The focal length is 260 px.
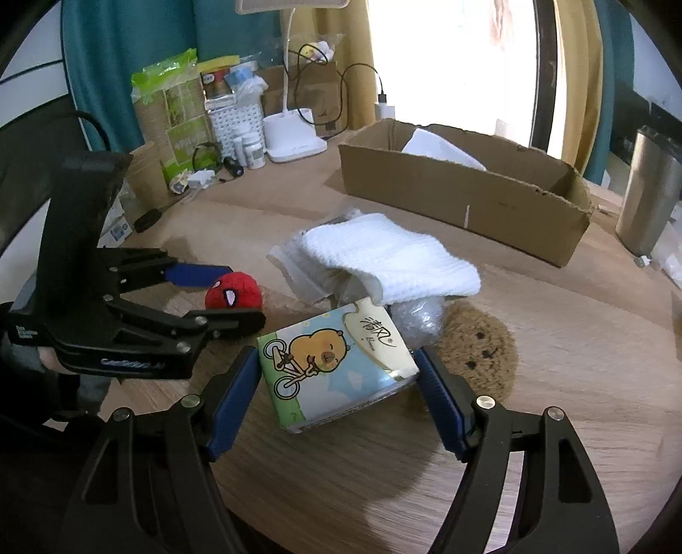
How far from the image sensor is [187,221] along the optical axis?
31.5 cm

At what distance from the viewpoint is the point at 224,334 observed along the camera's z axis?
15.0 cm

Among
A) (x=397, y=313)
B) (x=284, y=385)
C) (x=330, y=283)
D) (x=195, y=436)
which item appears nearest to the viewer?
(x=195, y=436)

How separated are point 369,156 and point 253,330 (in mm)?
191

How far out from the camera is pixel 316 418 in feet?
0.300

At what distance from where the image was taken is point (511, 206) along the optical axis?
178mm

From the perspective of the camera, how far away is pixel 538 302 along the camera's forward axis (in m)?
0.163

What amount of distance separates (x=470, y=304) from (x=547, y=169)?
214 mm

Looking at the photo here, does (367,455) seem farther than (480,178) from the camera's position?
No

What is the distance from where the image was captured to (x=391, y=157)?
0.730 feet

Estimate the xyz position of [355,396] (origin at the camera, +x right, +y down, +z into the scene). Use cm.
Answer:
(0.7, 4.6, 9.5)

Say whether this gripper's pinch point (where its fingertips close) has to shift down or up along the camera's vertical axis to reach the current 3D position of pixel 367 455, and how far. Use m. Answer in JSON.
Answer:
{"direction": "down", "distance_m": 0.058}

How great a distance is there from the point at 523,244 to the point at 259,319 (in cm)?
23.1

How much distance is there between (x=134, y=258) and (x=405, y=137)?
0.343 m

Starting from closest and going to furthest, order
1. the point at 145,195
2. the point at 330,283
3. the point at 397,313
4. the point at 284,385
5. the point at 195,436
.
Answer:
the point at 195,436, the point at 284,385, the point at 397,313, the point at 330,283, the point at 145,195

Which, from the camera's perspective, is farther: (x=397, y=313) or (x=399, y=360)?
(x=397, y=313)

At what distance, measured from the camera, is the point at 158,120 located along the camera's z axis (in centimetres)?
33.0

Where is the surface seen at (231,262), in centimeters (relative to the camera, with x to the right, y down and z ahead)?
(-10.3, -1.5, 24.2)

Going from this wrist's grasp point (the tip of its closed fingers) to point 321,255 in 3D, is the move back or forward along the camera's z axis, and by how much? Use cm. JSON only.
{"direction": "forward", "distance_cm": 3.5}

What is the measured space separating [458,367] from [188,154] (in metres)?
0.527

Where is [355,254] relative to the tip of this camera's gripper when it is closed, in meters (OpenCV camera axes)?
(0.010, -0.051, 0.028)

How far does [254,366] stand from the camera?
0.350ft

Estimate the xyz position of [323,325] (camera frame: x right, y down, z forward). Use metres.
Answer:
(-0.006, 0.021, 0.119)

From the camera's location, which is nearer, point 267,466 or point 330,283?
point 267,466

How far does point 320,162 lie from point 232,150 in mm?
189

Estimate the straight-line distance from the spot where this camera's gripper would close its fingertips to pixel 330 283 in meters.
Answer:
0.058

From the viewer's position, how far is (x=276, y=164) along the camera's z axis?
41.0 cm
